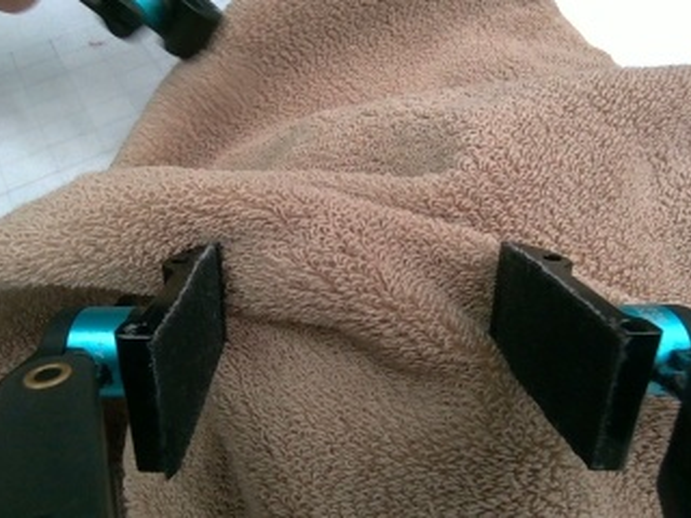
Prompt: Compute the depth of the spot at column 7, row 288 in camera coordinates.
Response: 0.101 meters

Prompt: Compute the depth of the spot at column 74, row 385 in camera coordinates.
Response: 0.061 meters

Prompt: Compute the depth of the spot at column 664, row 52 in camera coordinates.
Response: 0.265 meters

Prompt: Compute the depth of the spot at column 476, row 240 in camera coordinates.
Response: 0.122 meters

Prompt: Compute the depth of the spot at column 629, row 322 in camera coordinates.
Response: 0.076 meters

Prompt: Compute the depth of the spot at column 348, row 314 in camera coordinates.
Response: 0.108 meters

